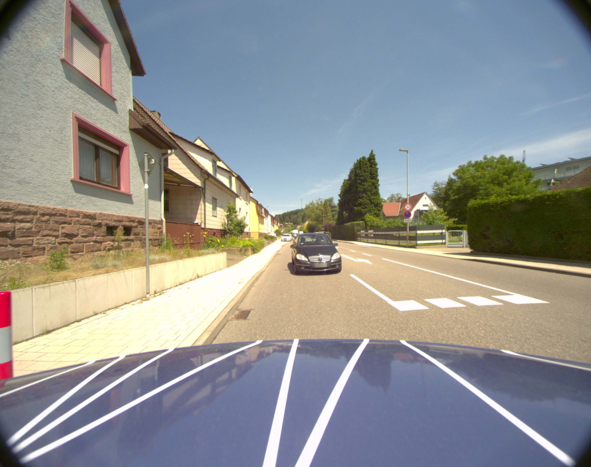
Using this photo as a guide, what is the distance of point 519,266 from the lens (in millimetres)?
7967

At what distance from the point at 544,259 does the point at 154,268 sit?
13607mm

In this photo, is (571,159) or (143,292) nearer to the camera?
(143,292)

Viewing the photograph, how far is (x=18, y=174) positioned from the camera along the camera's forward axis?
4.22 m

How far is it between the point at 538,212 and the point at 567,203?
36.0 inches

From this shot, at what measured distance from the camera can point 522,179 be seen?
39.4 metres

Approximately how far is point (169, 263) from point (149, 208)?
3303 mm

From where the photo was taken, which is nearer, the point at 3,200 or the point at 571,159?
the point at 3,200

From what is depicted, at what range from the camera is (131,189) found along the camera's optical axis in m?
7.27

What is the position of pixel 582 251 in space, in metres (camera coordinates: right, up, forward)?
(9.68, -0.52, 7.03)

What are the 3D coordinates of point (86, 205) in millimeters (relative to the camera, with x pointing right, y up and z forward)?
(-5717, 830, 5637)

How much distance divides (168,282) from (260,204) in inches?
1389

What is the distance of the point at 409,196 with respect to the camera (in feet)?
157

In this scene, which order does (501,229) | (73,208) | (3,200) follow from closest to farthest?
(3,200)
(73,208)
(501,229)

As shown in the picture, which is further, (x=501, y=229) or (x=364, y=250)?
(x=364, y=250)

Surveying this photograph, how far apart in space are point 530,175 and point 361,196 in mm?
35236

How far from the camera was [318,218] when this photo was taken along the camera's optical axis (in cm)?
7629

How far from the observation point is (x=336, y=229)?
42973 millimetres

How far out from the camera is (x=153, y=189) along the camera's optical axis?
8.45 metres

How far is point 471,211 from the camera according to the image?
11147 mm

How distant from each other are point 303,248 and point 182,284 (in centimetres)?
461

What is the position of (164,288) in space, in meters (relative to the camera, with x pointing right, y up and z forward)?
(-3.31, -1.32, 5.18)

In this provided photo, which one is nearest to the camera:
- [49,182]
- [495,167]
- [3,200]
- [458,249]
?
[3,200]
